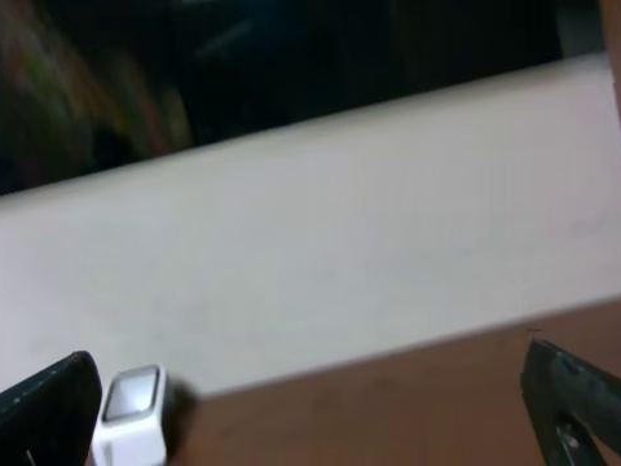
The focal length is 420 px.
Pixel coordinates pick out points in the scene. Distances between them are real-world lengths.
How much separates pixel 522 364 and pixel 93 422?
23.89 inches

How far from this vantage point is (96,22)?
63.6 cm

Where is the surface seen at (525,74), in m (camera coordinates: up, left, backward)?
(0.234, -0.318, -0.620)

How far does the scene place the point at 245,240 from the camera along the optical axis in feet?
2.056

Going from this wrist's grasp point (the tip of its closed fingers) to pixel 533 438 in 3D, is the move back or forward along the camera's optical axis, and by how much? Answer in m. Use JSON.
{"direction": "forward", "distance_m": 0.353}

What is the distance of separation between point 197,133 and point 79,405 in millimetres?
620

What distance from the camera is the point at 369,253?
64.3 cm

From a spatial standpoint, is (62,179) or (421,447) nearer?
(421,447)

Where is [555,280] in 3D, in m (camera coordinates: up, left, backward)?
(-0.075, -0.391, -0.673)

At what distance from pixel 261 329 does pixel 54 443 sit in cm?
58.6

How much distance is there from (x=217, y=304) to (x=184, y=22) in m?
0.437

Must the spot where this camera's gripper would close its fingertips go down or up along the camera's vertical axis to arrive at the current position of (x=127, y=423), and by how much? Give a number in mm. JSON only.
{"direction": "down", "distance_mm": 205}

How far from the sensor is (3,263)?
2.012ft

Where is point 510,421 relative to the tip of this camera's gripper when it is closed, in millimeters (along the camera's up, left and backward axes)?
(-180, -230, -385)

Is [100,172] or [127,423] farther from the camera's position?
[100,172]

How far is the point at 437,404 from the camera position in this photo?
535 millimetres

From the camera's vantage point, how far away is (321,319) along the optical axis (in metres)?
0.658

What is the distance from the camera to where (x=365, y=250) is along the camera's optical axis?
2.105ft

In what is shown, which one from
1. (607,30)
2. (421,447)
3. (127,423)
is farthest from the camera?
(607,30)

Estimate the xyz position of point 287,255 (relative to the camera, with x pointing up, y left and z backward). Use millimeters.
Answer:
(-34, 34, -635)

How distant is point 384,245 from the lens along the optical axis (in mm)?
642

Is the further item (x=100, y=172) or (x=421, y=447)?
(x=100, y=172)

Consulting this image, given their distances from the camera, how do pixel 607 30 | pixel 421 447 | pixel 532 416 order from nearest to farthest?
pixel 532 416, pixel 421 447, pixel 607 30

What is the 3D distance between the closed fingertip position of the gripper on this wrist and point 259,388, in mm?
607

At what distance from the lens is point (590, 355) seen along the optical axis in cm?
56.5

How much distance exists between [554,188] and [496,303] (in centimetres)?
19.9

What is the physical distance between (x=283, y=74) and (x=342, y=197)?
0.215m
